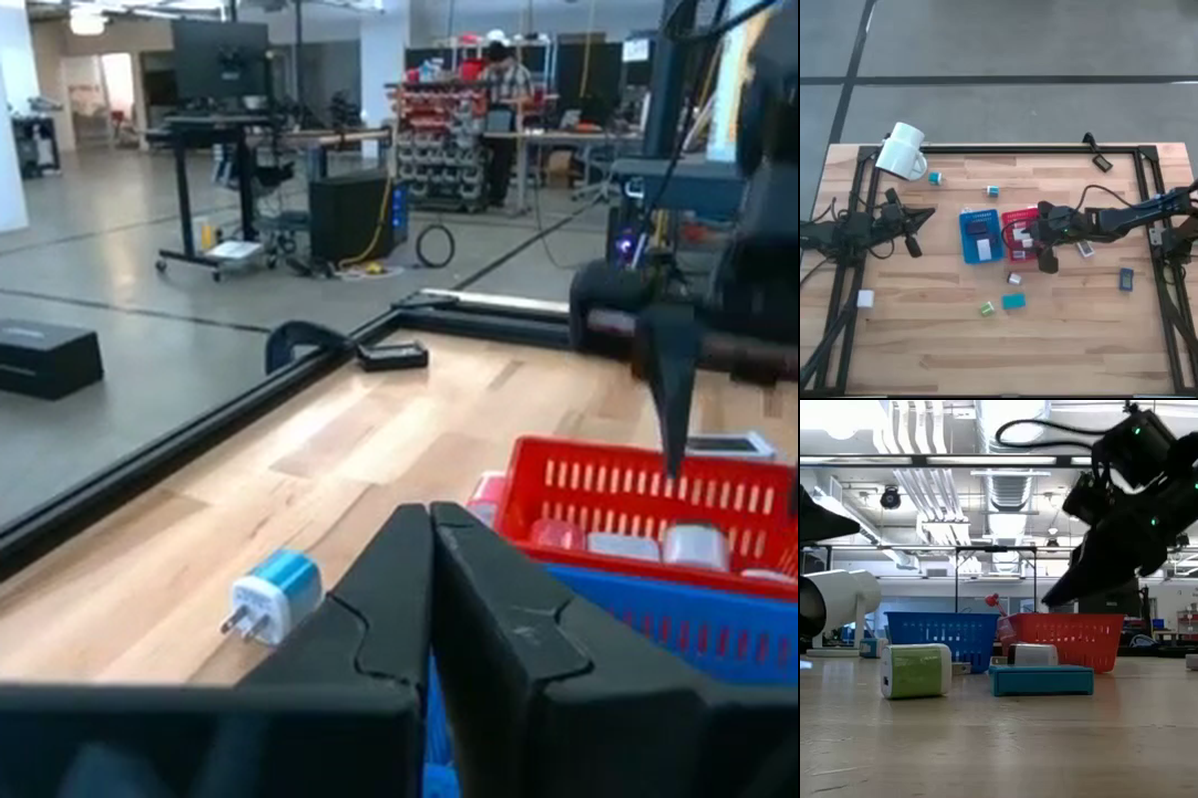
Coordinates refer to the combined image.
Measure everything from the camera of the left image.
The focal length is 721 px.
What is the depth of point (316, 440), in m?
0.539
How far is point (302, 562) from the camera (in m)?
0.350
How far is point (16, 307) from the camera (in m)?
3.854
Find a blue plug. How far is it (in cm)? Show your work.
Pixel: (275, 597)
Edge pixels: (238, 629), (314, 561)
Span in pixels = √((314 - 238)² + (629 - 561)²) = 102 px
Real span ≈ 4.7 cm
Distance = focal length × real span / span in pixels = 721 × 4.7 / 102 = 33.2 cm
